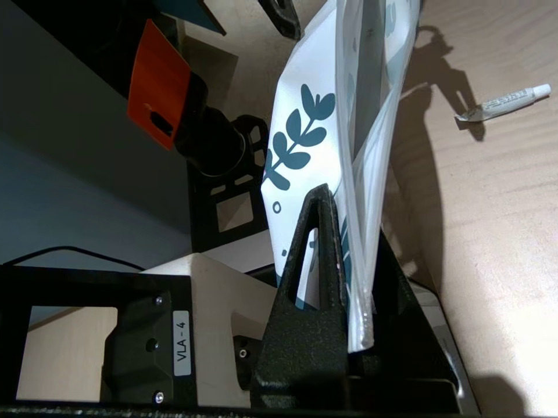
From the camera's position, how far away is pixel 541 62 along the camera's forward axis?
11.79 inches

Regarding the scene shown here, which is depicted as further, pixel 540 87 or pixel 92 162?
pixel 92 162

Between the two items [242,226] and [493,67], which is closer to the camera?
[493,67]

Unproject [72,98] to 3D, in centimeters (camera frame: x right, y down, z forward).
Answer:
(-48.4, -26.0, 90.6)

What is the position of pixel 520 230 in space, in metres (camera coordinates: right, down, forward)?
(0.176, 0.015, 0.260)

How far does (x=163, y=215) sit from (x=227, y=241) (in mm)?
613

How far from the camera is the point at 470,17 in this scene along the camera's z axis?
1.147ft

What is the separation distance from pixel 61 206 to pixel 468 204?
0.909 meters

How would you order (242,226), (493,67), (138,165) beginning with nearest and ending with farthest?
(493,67)
(242,226)
(138,165)

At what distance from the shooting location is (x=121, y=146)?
1012mm

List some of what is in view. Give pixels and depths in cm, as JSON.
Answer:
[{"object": "small white tube", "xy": [504, 101], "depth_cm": 29.2}]

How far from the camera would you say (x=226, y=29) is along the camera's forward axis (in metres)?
1.872

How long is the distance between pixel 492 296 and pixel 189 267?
216 millimetres

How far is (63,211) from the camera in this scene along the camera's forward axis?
0.928 m

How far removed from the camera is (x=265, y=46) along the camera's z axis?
1.664m

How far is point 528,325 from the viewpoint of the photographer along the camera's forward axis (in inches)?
9.30

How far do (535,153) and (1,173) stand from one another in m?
0.904

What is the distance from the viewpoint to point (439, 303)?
286 mm
